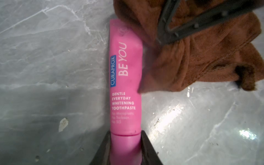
tool tip to the cloth at 199,60:
11.5 cm
tool tip to the pink toothpaste tube at 125,80 along axis:
1.8 cm
the pink toothpaste tube at 125,80 vert. offset from the gripper's centerline, wrist cam:
5.0 cm up
lateral move to align with the pink toothpaste tube at 125,80:
0.3 cm to the left
